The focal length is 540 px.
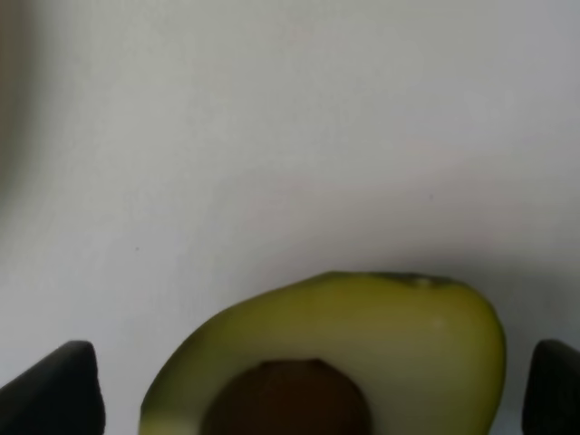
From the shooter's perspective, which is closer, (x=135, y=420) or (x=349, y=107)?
(x=349, y=107)

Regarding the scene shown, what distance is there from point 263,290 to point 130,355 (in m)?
0.046

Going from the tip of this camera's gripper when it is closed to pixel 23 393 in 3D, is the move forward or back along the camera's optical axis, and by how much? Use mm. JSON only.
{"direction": "back", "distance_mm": 25}

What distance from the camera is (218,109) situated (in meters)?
0.135

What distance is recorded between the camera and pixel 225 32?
0.129m

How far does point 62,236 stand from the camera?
0.152 metres

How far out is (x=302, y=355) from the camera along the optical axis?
112 mm

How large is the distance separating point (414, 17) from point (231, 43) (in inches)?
1.66

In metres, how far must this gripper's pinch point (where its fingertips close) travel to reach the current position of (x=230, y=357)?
0.018

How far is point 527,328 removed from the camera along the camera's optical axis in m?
0.139

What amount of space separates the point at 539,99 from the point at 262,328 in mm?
79

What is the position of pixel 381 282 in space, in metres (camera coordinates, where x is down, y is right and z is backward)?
(0.013, 0.019, -0.114)

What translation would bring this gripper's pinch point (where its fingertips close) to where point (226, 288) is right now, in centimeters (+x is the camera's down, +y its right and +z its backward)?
(-1.2, -2.2, -2.9)

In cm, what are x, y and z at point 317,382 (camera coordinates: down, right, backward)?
(3.2, 0.6, -10.9)

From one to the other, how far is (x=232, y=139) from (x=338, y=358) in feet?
0.196

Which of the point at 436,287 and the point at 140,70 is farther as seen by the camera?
the point at 140,70

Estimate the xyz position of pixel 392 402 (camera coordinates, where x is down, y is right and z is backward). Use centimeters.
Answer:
(3.6, 2.1, -11.0)

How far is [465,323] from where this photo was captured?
108 mm

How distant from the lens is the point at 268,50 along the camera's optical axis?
0.423 ft

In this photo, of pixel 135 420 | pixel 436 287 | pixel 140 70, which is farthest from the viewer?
pixel 135 420

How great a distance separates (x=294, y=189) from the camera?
138mm

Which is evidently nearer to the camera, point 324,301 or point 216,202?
point 324,301

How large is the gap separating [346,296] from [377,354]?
0.043ft

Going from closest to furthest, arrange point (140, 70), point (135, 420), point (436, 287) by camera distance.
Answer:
point (436, 287) < point (140, 70) < point (135, 420)

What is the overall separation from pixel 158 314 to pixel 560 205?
0.108m

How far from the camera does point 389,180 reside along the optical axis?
133 mm

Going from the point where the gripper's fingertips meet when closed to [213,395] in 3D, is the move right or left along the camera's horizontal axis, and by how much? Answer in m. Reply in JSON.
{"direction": "left", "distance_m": 0.020}
